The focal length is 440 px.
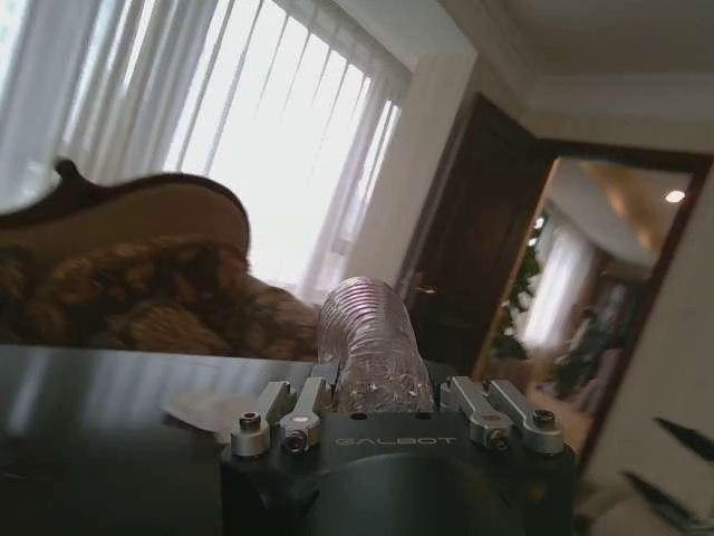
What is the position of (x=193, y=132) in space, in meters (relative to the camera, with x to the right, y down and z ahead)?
(-0.882, -0.753, 2.346)

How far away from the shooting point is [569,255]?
409.2 cm

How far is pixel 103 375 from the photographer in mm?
493

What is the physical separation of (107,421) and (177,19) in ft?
7.562

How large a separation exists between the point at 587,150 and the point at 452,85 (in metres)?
0.897

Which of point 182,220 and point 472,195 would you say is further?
point 472,195

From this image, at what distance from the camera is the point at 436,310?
2.495 meters

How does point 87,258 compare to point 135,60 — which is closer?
point 87,258

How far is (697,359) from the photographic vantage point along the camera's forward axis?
6.704 ft

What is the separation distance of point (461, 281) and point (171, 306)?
63.72 inches

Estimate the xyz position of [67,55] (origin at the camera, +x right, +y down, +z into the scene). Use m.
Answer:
(-1.251, -0.936, 1.876)

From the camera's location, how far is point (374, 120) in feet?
10.465

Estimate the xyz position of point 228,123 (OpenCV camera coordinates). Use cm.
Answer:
(-73.0, -84.0, 246.2)

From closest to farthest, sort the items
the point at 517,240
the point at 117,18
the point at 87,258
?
the point at 87,258 < the point at 117,18 < the point at 517,240

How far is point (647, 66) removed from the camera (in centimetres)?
234.8

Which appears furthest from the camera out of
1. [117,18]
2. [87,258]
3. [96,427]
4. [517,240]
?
[517,240]

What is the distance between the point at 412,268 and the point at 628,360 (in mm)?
1200

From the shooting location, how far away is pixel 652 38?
7.047 ft

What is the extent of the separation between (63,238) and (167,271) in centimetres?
36.3

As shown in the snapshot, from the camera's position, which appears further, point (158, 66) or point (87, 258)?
point (158, 66)

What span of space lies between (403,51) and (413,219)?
1.099 metres

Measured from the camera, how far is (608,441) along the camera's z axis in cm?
222.6

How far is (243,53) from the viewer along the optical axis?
2.404 m
